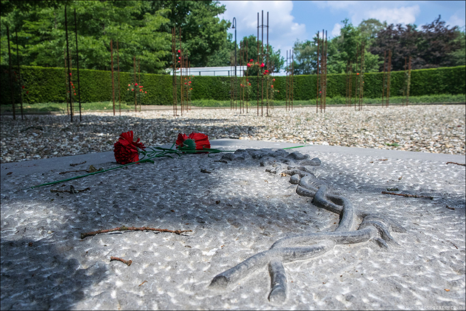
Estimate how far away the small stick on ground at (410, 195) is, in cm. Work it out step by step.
Endpoints: (381, 192), (433, 198)
Actual size ≈ 30.0 cm
Size in pixels = √((433 - 381)² + (198 - 192)²) = 52 px
Focal length ≈ 310 px
Depth = focal length · actual size / size in pixels = 310 · 30.0 / 52 = 178.8 cm
